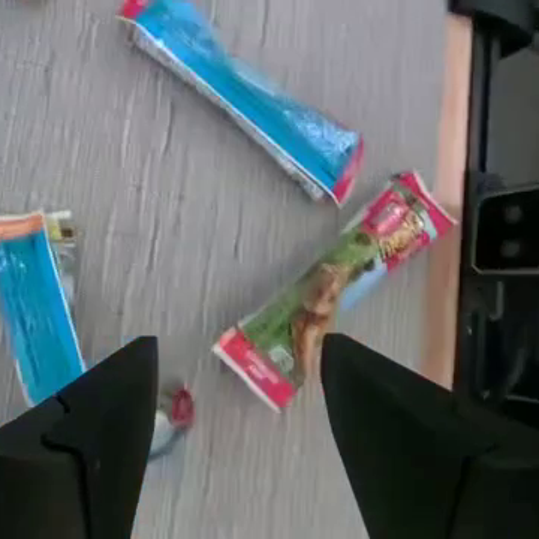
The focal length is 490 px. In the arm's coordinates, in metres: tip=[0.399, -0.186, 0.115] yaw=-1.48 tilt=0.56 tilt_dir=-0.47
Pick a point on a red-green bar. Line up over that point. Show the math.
Red-green bar: at (331, 292)
Spot straight below the gripper: (137, 345)
Gap right in the image ≈ 0.091 m
Gap up in the image ≈ 0.025 m
Image right, in the arm's axes = (cos(yaw), sin(yaw)) = (cos(-1.48), sin(-1.48)) = (0.091, -0.996)
Image up, in the arm's axes = (-sin(yaw), cos(yaw)) = (0.996, 0.091)
Move = gap right × image right + gap up × image up = 0.091 × (0.091, -0.996) + 0.025 × (0.996, 0.091) = (0.033, -0.088) m
Goal = tip + move = (0.399, -0.186) + (0.033, -0.088) = (0.432, -0.274) m
Length of the move = √(0.033² + (-0.088)²) = 0.094 m
Lined up before moving (within 0.02 m)? 0.094 ≥ 0.02, so no
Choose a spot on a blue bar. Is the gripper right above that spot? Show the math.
Blue bar: at (240, 90)
Spot straight below the gripper: (137, 345)
Gap right in the image ≈ 0.043 m
Gap up in the image ≈ 0.122 m
Image right, in the arm's axes = (cos(yaw), sin(yaw)) = (cos(-1.48), sin(-1.48)) = (0.091, -0.996)
Image up, in the arm's axes = (-sin(yaw), cos(yaw)) = (0.996, 0.091)
Move = gap right × image right + gap up × image up = 0.043 × (0.091, -0.996) + 0.122 × (0.996, 0.091) = (0.125, -0.032) m
Goal = tip + move = (0.399, -0.186) + (0.125, -0.032) = (0.524, -0.218) m
Length of the move = √(0.125² + (-0.032)²) = 0.129 m
Lined up (within 0.02 m)? 0.129 ≥ 0.02, so no
